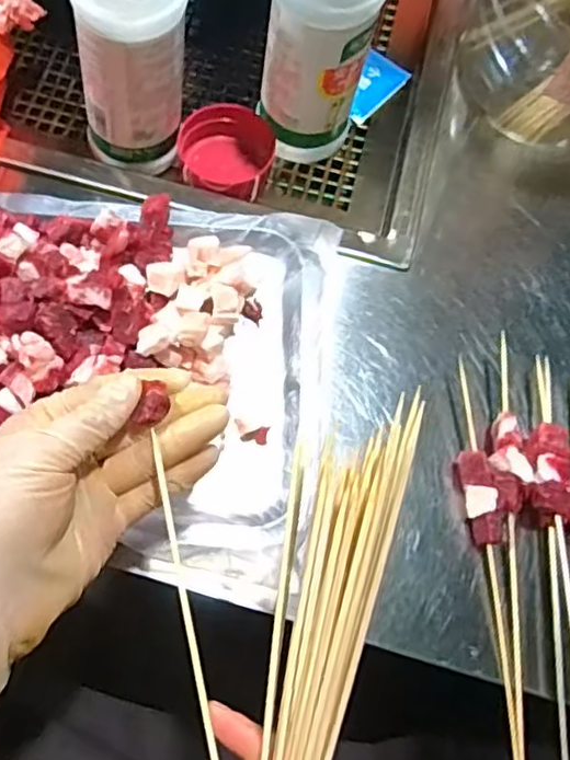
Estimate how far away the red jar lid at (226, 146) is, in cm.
47.3
